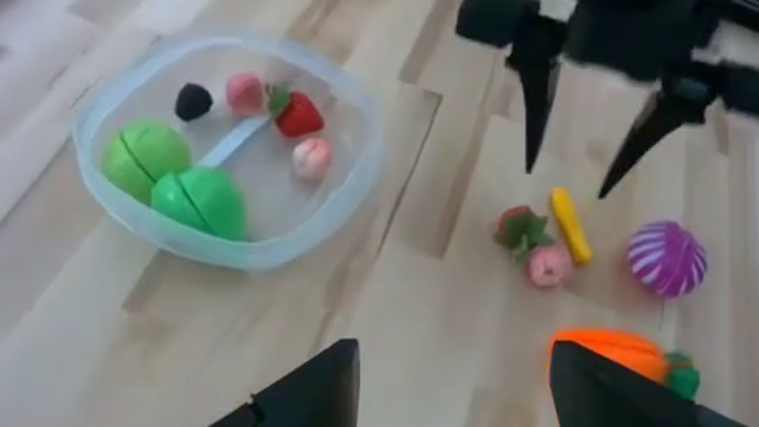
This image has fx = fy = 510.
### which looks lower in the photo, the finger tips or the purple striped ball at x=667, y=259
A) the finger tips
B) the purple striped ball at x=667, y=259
A

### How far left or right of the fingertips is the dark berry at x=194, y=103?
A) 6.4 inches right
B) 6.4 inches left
B

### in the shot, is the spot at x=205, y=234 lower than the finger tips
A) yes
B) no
B

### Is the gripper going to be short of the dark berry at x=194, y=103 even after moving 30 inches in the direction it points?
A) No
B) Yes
A

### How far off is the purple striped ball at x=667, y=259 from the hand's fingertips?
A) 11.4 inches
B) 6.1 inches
A

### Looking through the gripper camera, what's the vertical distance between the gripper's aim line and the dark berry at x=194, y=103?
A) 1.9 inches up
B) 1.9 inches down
A

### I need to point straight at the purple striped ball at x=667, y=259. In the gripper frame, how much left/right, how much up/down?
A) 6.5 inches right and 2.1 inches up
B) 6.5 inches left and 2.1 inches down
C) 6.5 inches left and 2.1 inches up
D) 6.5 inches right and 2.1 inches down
D

